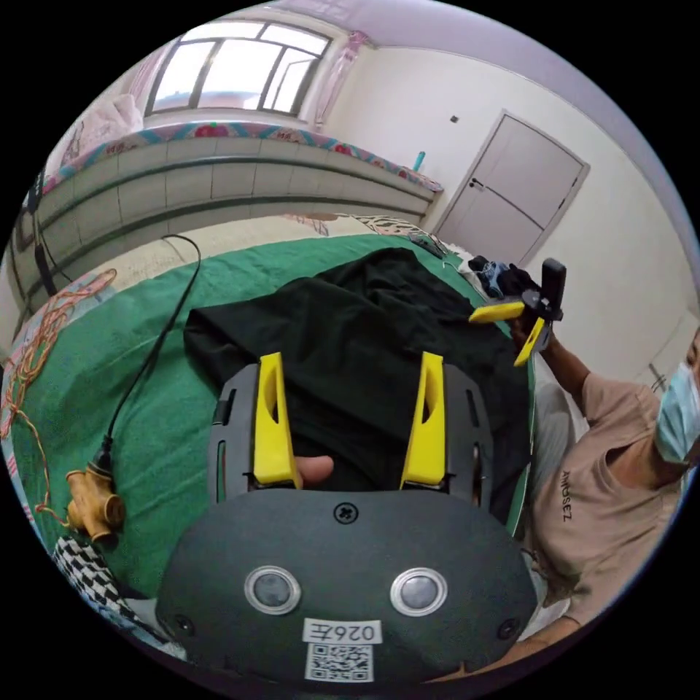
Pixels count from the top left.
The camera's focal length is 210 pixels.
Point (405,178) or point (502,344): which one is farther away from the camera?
Point (405,178).

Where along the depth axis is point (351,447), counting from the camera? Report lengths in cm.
20.3 cm.

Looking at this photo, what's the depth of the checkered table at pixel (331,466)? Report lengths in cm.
There isn't a checkered table in this view.

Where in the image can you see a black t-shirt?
(366,329)

